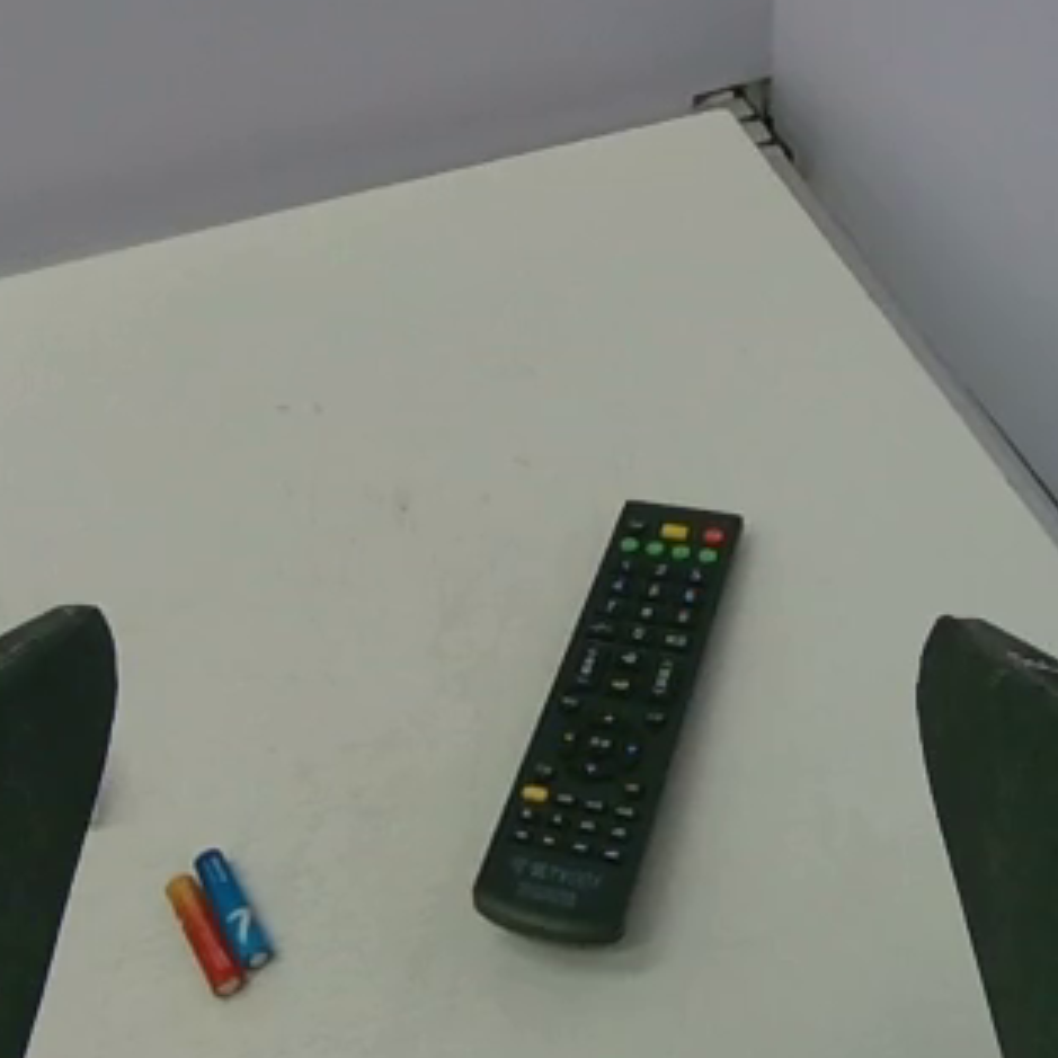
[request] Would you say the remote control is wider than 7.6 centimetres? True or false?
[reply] False.
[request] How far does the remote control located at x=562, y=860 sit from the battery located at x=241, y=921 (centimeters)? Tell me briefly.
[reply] It comes to 10.2 centimetres.
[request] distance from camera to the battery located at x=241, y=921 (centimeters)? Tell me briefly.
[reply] It's 41.0 centimetres away.
